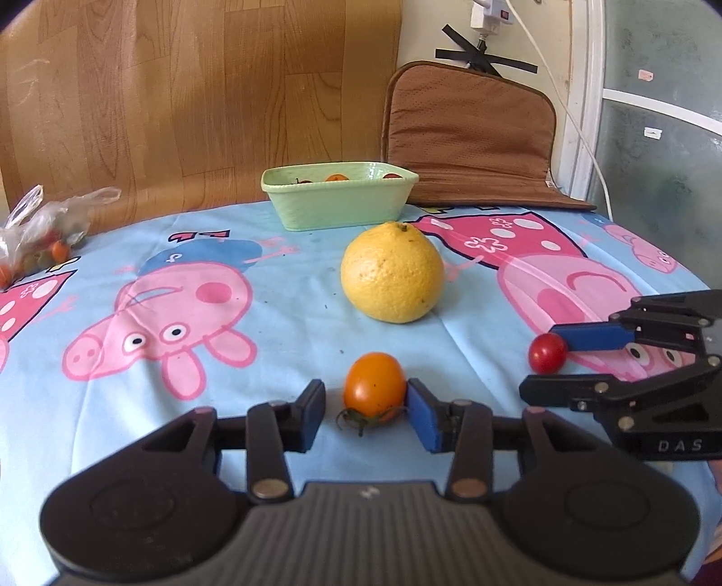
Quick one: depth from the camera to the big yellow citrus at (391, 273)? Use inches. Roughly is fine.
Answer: 8 in.
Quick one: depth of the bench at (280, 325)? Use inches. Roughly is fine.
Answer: 8 in.
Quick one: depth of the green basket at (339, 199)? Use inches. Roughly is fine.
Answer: 13 in.
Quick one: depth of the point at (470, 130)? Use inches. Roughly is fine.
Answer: 21 in.
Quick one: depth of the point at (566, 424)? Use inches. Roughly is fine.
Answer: 3 in.
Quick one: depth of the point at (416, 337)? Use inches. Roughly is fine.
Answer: 8 in.
